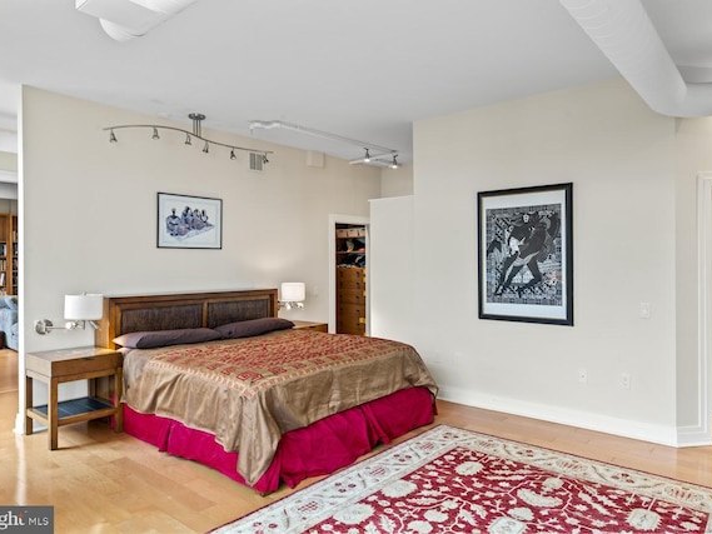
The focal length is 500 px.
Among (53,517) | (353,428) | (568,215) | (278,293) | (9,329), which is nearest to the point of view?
(53,517)

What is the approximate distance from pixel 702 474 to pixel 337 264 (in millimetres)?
5745

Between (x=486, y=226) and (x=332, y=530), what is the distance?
119 inches

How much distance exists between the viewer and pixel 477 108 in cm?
468

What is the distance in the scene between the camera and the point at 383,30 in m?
3.10

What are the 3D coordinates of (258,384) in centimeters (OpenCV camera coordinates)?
(-59, 72, 307)

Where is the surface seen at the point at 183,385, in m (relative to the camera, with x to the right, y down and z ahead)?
(-1.19, 0.82, 3.49)

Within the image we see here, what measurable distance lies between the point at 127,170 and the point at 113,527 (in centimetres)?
322

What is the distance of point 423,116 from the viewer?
196 inches

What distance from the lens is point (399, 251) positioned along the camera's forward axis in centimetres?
549

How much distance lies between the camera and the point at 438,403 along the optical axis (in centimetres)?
487

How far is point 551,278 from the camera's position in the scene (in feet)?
13.9

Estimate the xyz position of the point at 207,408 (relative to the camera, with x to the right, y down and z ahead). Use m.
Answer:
(-0.97, 0.92, 3.28)

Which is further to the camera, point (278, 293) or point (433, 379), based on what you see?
point (278, 293)

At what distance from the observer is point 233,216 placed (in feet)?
18.4

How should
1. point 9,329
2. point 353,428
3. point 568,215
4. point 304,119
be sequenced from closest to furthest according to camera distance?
point 353,428, point 568,215, point 304,119, point 9,329

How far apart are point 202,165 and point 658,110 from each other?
4.18 meters

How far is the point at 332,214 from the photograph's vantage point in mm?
6787

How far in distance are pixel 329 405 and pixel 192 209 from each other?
2.83 m

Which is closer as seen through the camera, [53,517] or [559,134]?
[53,517]

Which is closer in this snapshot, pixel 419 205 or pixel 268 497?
pixel 268 497

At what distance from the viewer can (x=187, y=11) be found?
2.88m

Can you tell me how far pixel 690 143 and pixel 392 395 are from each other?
2982mm
